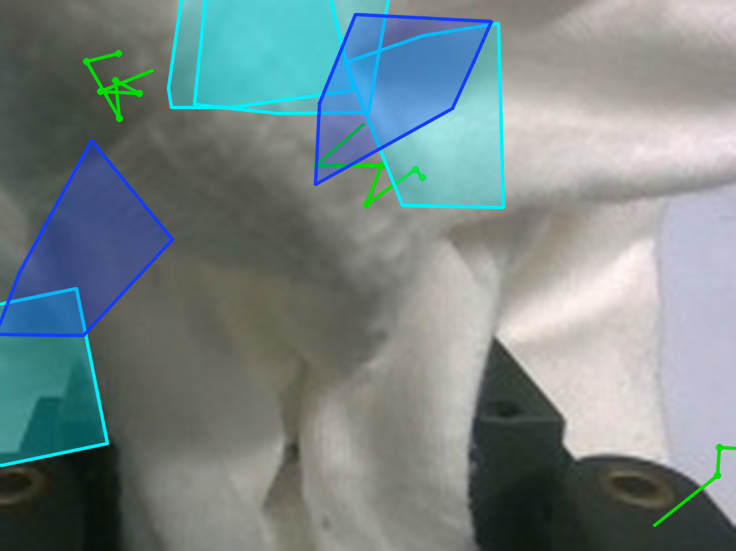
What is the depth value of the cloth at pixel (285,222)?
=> 6.6 centimetres
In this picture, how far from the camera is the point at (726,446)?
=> 31.6 centimetres
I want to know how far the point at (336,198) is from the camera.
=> 6.8 centimetres
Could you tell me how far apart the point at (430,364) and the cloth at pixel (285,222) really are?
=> 2.1 centimetres
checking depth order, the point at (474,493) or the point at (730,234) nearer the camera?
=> the point at (474,493)
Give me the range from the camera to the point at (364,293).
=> 7.4 centimetres
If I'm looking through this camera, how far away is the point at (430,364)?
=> 7.9 centimetres
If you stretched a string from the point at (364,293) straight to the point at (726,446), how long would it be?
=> 27.6 centimetres
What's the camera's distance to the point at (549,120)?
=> 8.0 centimetres
